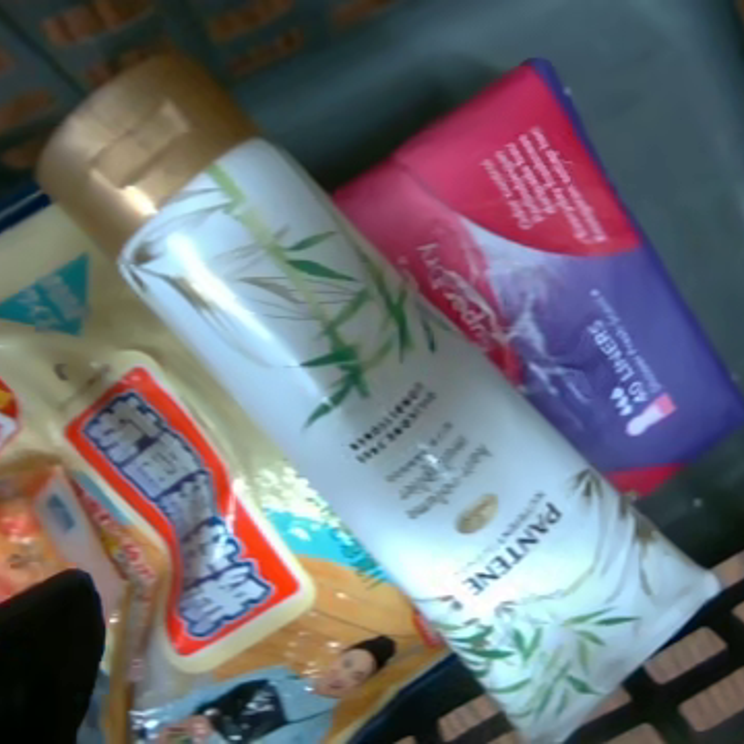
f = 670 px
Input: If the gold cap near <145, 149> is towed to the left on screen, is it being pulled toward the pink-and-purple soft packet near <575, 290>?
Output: no
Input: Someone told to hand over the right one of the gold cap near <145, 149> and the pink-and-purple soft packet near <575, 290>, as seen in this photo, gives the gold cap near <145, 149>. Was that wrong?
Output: yes
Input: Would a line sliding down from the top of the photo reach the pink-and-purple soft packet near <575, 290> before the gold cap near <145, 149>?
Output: no
